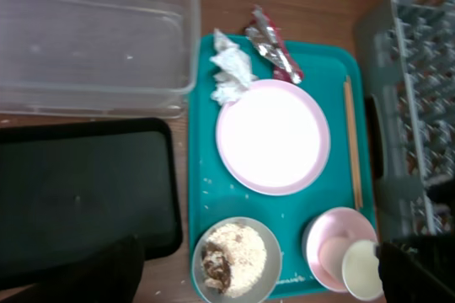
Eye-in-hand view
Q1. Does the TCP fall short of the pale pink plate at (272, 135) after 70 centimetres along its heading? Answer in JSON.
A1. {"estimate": false}

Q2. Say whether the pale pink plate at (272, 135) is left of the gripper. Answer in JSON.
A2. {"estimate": false}

